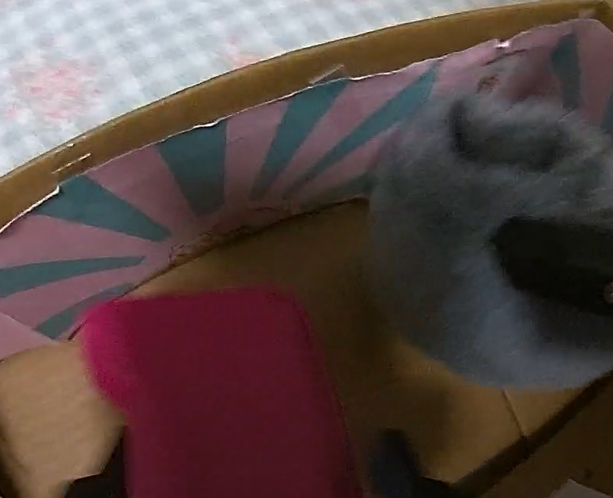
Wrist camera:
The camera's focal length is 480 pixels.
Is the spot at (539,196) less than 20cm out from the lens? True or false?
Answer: True
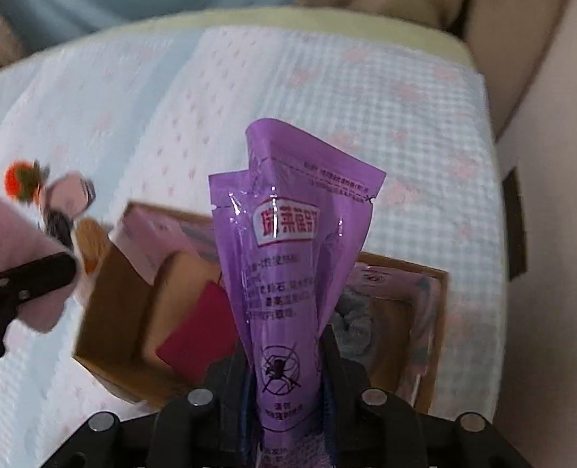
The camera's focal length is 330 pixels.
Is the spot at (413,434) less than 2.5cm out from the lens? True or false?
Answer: False
